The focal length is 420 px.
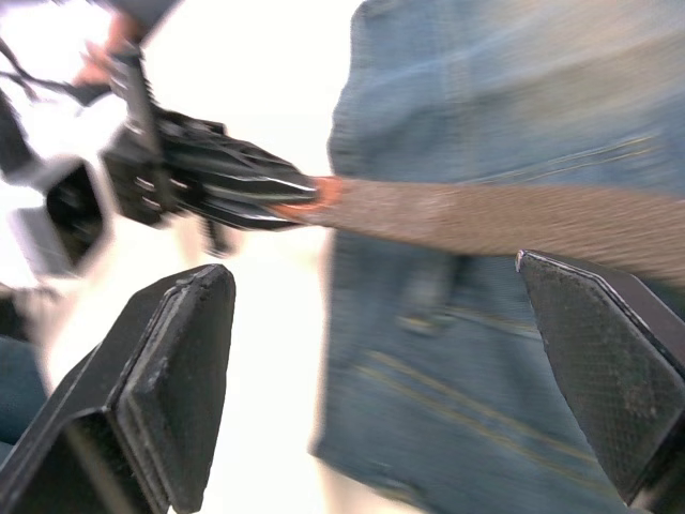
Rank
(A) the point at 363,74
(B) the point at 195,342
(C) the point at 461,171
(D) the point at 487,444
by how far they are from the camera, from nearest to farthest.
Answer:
(B) the point at 195,342 → (D) the point at 487,444 → (C) the point at 461,171 → (A) the point at 363,74

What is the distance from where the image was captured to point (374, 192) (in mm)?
181

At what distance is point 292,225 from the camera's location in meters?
0.197

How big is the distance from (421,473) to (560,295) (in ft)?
0.382

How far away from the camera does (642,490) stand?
62 mm

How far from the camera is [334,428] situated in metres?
0.197

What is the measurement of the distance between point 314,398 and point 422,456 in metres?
0.064

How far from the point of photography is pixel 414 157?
9.31 inches

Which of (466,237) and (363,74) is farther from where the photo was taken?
(363,74)

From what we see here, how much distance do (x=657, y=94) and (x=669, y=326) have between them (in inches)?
6.07

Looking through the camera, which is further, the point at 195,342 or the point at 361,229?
the point at 361,229

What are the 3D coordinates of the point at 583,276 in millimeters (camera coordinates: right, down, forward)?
(46, 6, 77)

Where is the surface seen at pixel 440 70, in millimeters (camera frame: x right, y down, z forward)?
(63, -112, 264)

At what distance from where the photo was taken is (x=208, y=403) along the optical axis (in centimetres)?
7.4

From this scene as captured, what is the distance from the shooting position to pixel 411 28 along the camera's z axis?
30.9 centimetres

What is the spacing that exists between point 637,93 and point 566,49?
0.050 metres

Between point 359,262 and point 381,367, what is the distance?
61mm

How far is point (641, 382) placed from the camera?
0.202 feet

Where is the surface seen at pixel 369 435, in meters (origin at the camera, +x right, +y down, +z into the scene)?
(0.013, 0.085, 0.186)

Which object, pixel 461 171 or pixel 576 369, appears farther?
pixel 461 171

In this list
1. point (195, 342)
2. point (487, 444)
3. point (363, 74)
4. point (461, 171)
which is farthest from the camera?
point (363, 74)

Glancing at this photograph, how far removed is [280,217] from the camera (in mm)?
194

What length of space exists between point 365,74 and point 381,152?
0.095 m
